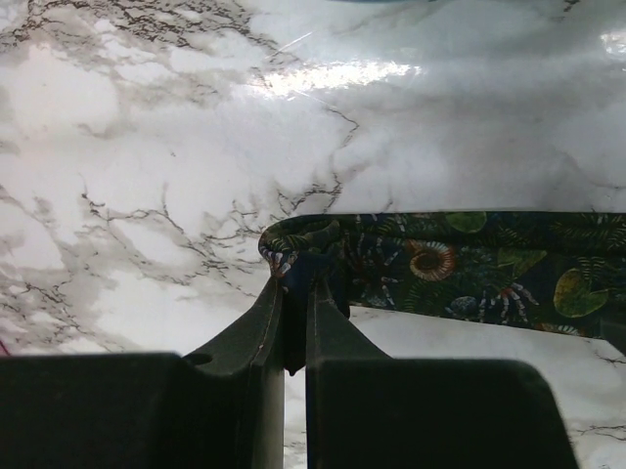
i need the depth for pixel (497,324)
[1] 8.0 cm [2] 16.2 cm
2
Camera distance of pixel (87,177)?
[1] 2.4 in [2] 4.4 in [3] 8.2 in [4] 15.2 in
3
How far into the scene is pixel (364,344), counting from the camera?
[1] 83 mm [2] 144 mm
1
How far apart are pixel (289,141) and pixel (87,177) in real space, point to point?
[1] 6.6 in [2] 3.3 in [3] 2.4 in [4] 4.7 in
4
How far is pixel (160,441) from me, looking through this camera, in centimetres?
3.0 cm
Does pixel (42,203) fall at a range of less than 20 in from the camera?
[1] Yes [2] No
1
